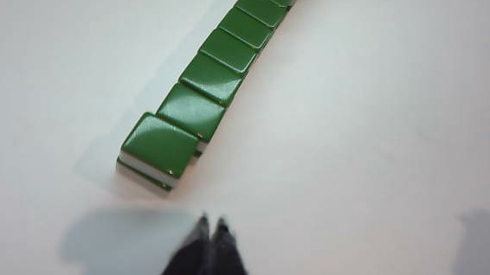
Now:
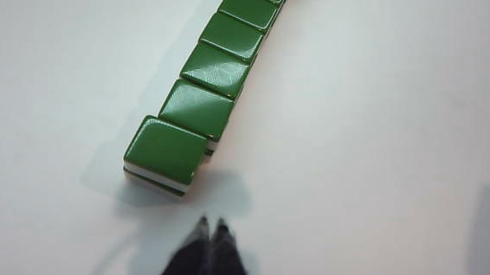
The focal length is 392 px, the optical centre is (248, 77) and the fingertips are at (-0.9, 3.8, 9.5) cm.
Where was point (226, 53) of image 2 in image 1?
[222, 65]
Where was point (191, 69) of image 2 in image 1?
[190, 76]
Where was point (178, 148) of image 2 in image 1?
[172, 144]
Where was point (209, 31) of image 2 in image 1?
[209, 44]
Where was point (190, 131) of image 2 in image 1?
[183, 131]
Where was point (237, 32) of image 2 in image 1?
[234, 48]
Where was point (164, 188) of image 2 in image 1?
[153, 182]
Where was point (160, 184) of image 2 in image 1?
[150, 178]
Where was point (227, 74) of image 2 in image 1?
[221, 84]
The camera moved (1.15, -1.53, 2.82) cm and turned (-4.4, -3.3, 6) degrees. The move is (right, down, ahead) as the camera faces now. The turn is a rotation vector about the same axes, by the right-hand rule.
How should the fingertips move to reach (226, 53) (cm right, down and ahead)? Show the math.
In image 1: (222, 65)
Lens distortion: small
With the camera's turn undone = (222, 65) rotated by (4.4, 3.3, -6) degrees = (242, 36)
Parallax in y = 36 - 53 = -17 px
Pixels from centre = 36 - 77 = -41 px
Depth = (focal length * move down - pixels from centre * move ahead) / parallax = (392 * (-1.53) - (-41) * 2.82) / (-17) = (-599.76 - (-115.62)) / (-17) = -484.14 / (-17) = 28.5 cm
Right of the camera = (x - centre x) * depth / focal length = (226 - 248) * 28.5 / 392 = -1.6 cm
Down from the camera = (y - centre y) * depth / focal length = (53 - 77) * 28.5 / 392 = -1.7 cm
Offset = (right, down, depth) - fingertips = (-1.6, -1.7, 28.5) - (-0.9, 3.8, 9.5) = (-0.7, -5.5, 19.0) cm
Is that point where the fingertips would close? no
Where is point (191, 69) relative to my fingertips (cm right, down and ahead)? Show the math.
In image 1: (190, 76)
Lens distortion: small
With the camera's turn undone = (190, 76) rotated by (4.4, 3.3, -6) degrees = (211, 51)
Parallax in x = 211 - 191 = 20 px
Pixels from centre = 211 - 248 = -37 px
Depth = (focal length * move right - pixels from centre * move ahead) / parallax = (392 * 1.15 - (-37) * 2.82) / 20 = (450.8 - (-104.34)) / 20 = 555.14 / 20 = 27.8 cm
Right of the camera = (x - centre x) * depth / focal length = (191 - 248) * 27.8 / 392 = -4.0 cm
Down from the camera = (y - centre y) * depth / focal length = (69 - 77) * 27.8 / 392 = -0.6 cm
Offset = (right, down, depth) - fingertips = (-4.0, -0.6, 27.8) - (-0.9, 3.8, 9.5) = (-3.1, -4.4, 18.3) cm
Is that point where the fingertips would close? no
